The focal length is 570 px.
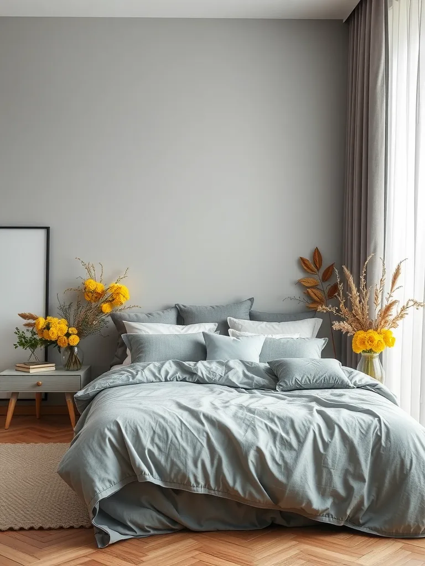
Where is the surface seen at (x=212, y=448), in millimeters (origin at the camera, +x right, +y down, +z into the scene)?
(1, 774, 2645)

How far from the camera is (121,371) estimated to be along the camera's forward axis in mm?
3684

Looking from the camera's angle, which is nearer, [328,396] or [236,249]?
[328,396]

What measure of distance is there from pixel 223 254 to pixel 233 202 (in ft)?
1.56

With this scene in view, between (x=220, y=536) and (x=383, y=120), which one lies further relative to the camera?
(x=383, y=120)

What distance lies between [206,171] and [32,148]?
1.53 meters

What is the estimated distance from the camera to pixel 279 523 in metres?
2.72

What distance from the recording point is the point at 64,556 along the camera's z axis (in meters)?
2.44

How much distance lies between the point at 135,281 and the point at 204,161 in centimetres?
123

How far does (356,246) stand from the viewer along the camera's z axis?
183 inches

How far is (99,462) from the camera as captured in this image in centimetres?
257

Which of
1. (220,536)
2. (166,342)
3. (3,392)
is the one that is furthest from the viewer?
(3,392)

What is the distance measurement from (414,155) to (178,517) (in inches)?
110

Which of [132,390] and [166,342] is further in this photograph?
[166,342]

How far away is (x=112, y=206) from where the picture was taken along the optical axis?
4.99 meters

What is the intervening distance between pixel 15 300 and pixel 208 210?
1867mm

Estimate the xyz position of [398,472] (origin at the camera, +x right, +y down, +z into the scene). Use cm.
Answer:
(85, 87, 260)

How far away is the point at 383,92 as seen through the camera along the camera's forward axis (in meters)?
4.32

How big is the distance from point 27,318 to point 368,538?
319cm

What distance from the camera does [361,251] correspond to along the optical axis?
15.0 feet

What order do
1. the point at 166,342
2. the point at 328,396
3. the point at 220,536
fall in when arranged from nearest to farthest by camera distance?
1. the point at 220,536
2. the point at 328,396
3. the point at 166,342

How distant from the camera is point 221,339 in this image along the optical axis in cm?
409

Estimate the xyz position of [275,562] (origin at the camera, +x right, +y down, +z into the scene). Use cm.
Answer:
(27, 119, 239)
